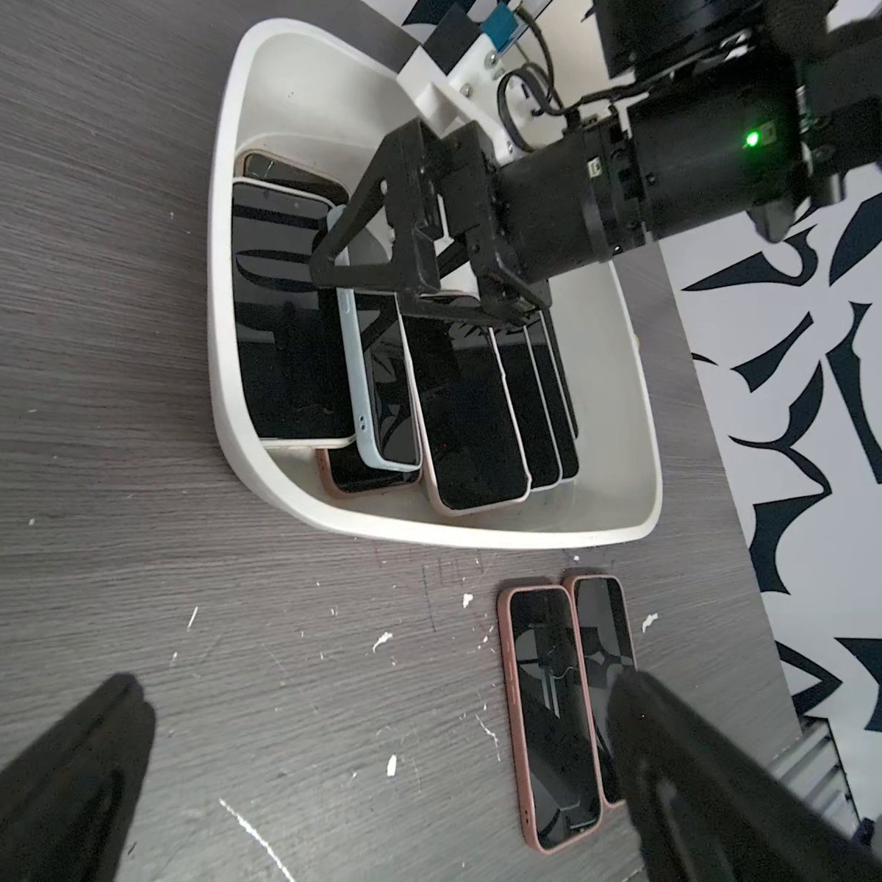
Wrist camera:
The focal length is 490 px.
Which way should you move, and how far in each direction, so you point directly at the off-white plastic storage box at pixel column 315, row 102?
Adjust 0.034 metres to the left and 0.118 metres up.
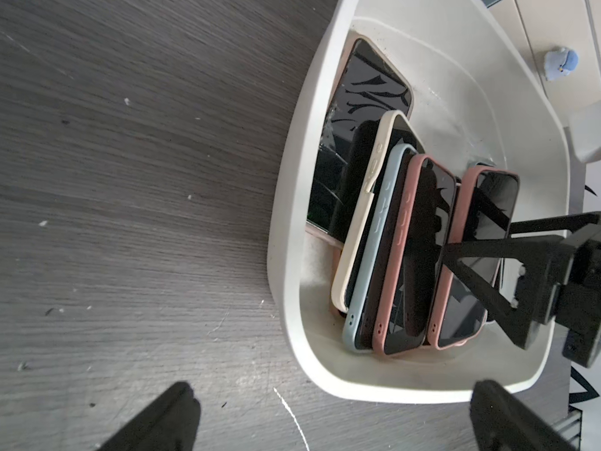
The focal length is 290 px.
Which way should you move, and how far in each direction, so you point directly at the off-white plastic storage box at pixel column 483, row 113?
Adjust 0.177 metres to the right and 0.050 metres up.
